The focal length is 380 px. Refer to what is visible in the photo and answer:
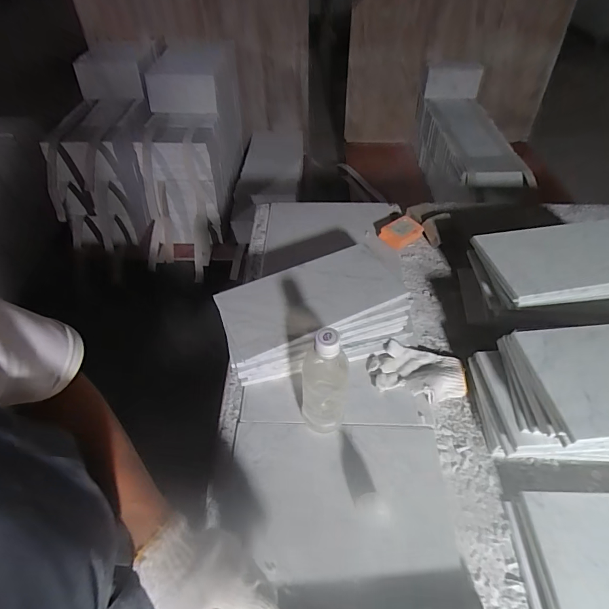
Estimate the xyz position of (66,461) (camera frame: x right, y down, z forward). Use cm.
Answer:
(-17.0, 11.2, 26.9)

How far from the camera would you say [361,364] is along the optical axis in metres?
0.661

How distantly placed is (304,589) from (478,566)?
0.731ft

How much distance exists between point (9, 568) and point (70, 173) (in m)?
1.920

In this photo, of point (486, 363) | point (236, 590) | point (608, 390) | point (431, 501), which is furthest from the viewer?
point (486, 363)

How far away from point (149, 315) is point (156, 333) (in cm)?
10.4

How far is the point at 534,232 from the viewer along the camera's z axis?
69.1 centimetres

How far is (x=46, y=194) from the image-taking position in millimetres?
1762

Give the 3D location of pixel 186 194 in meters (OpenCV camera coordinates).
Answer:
(-0.539, -0.503, 1.729)

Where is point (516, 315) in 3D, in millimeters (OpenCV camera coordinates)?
(384, 20, 682)

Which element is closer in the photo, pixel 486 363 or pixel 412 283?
pixel 486 363

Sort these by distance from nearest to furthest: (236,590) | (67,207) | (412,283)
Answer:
(236,590) → (412,283) → (67,207)

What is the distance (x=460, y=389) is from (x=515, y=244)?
0.288m

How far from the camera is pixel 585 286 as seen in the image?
23.76 inches

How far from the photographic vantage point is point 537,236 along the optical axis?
2.250ft

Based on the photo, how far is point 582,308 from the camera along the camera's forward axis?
0.643m

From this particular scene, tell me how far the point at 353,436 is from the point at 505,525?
0.742ft

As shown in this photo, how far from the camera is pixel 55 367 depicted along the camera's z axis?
1.062ft

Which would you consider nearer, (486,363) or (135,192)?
(486,363)

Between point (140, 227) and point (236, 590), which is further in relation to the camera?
point (140, 227)

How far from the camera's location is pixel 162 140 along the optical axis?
5.355ft

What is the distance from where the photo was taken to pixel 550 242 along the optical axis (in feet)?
2.226

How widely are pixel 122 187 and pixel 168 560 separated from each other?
69.89 inches
